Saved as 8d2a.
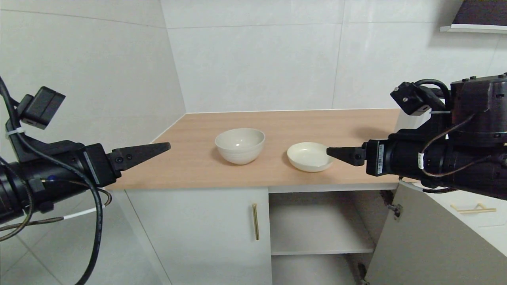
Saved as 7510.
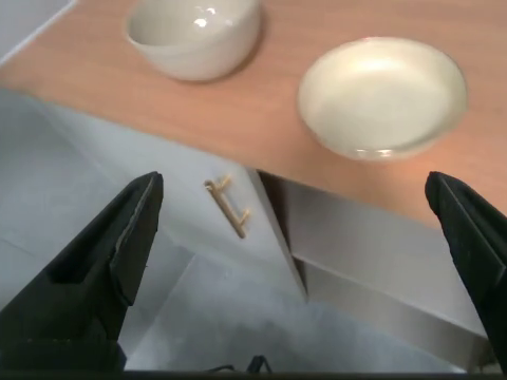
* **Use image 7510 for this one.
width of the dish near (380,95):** 5.6 inches.
